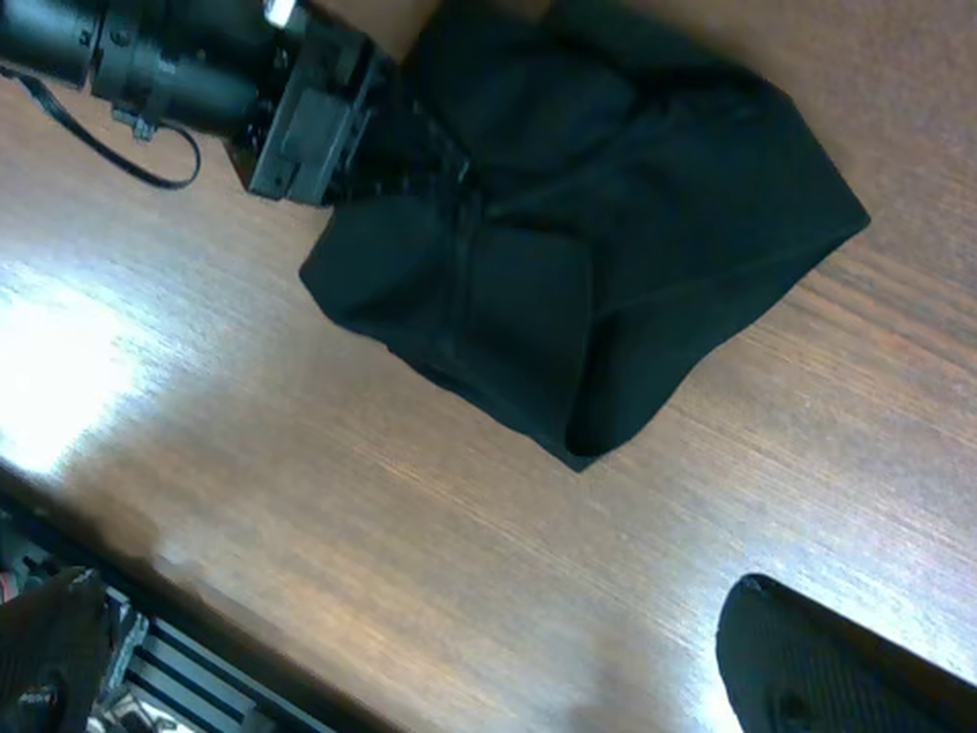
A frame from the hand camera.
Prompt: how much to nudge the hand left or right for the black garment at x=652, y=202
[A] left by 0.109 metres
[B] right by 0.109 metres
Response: [B]

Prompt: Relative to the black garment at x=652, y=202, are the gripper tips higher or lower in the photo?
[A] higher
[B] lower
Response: [B]

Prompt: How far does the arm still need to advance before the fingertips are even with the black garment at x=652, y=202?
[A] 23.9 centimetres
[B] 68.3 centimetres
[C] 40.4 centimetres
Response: [A]

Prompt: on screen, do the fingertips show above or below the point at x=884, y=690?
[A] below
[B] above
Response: [B]

